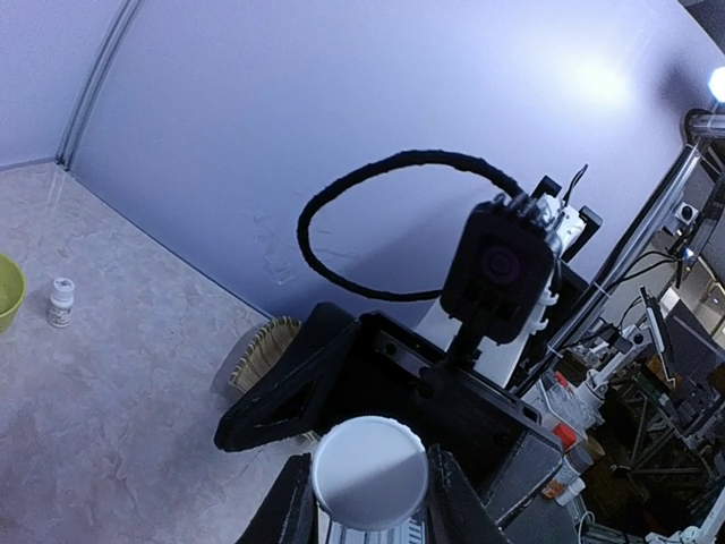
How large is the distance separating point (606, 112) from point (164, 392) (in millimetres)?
776

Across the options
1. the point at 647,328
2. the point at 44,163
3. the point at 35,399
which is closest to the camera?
the point at 35,399

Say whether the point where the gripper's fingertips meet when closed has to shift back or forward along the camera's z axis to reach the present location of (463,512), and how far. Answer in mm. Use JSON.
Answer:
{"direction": "back", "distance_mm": 30}

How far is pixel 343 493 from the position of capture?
3.28 inches

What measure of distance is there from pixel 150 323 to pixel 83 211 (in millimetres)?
265

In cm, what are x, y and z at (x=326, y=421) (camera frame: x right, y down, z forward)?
(-1.8, 7.1, 18.2)

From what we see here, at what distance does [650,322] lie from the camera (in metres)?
0.566

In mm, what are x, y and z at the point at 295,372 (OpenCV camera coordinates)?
(-27, 39, 151)

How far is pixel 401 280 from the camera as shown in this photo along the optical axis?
2.277ft

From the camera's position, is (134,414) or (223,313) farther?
(223,313)

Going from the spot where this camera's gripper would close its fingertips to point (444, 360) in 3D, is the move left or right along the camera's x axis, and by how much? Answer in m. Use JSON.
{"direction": "right", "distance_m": 0.034}

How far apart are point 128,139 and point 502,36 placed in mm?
695

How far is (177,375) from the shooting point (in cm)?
42.3

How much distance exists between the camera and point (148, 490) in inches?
11.22

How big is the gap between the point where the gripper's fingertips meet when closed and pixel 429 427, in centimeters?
7.4

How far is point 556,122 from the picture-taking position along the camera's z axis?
0.583 m

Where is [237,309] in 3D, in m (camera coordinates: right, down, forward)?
(-0.199, 0.059, 0.609)

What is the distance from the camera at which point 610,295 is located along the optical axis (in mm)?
640

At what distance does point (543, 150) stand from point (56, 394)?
742mm

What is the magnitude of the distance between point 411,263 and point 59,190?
0.633 meters

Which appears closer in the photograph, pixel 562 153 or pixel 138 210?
pixel 562 153

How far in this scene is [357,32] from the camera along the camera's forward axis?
566mm

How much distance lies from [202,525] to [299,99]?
60.3 centimetres

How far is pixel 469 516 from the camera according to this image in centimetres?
6.3

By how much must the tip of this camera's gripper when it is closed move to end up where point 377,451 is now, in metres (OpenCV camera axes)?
(0.002, -0.009, -0.006)

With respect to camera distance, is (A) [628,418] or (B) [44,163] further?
(A) [628,418]

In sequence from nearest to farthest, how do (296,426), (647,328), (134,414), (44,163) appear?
1. (296,426)
2. (134,414)
3. (44,163)
4. (647,328)
